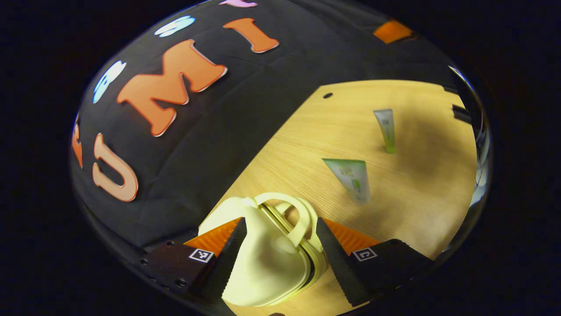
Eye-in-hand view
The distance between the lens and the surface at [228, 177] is 24.7 inches.
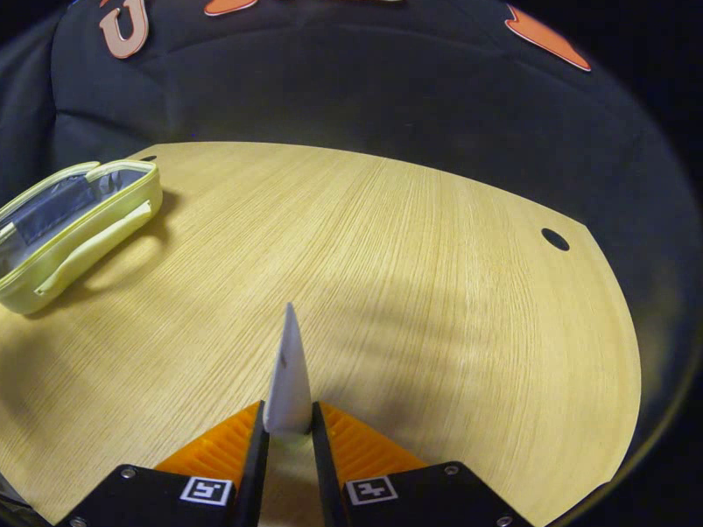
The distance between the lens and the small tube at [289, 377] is 4.3 inches.
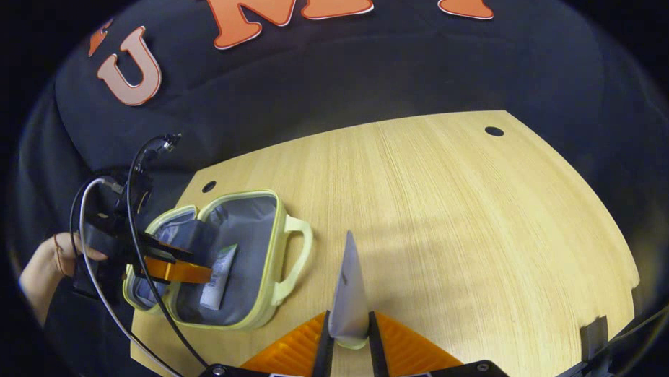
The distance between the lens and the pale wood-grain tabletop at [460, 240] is 13.2 inches.
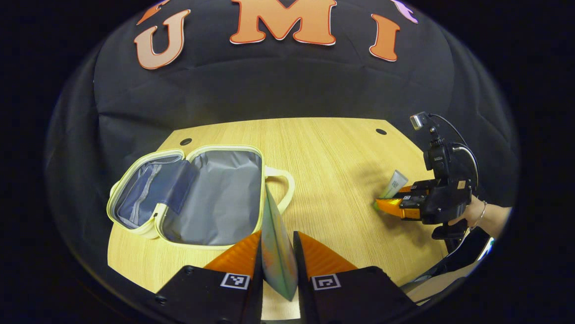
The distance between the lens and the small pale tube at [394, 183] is 11.2 inches.
